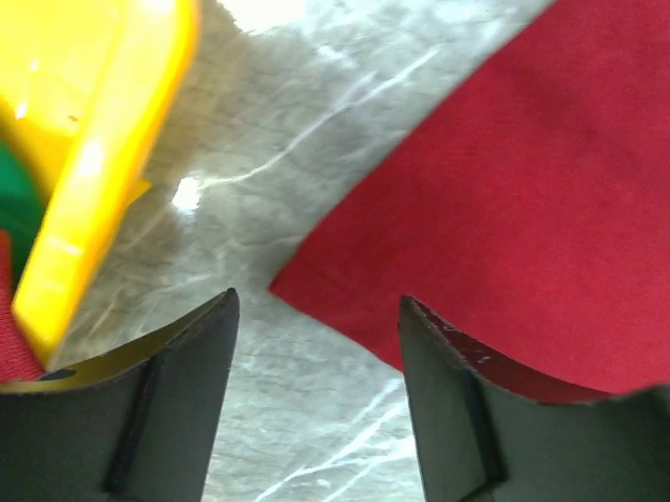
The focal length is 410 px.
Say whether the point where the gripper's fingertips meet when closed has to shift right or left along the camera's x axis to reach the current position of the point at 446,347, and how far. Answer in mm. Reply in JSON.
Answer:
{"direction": "right", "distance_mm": 32}

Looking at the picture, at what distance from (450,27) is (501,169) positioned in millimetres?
55

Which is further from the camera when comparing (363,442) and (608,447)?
(363,442)

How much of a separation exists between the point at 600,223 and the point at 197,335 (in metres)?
0.166

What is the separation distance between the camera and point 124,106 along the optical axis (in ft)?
0.260

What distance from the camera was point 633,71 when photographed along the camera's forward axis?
0.148 m

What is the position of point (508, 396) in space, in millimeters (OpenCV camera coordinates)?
(26, 21, 60)

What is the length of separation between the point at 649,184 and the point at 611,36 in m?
0.064

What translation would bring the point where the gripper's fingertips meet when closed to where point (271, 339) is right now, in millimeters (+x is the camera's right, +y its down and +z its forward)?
(-21, 19, 28)

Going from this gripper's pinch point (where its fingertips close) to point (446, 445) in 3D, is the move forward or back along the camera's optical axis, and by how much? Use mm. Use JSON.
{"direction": "back", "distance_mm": 63}

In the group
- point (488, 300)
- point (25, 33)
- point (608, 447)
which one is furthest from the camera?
point (488, 300)

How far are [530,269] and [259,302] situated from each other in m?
0.117

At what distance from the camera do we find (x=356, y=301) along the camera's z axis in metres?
0.174

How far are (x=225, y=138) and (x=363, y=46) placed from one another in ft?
0.183

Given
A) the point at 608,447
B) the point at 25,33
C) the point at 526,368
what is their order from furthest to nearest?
the point at 25,33
the point at 526,368
the point at 608,447

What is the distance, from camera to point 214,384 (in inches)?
4.75

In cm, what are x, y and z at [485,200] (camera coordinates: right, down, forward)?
(6.0, -2.1, 16.2)

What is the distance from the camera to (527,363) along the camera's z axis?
0.200 m

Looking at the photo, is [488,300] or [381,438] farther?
[381,438]

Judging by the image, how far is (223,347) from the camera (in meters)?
0.130

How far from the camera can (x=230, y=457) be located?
203 millimetres

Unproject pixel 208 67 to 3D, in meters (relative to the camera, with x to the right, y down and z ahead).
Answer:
(-0.040, -0.060, 0.132)

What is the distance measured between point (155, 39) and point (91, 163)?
0.092 feet

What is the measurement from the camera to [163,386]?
86 millimetres

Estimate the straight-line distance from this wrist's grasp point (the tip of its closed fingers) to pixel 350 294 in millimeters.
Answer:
27

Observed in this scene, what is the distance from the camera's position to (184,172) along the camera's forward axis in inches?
5.69
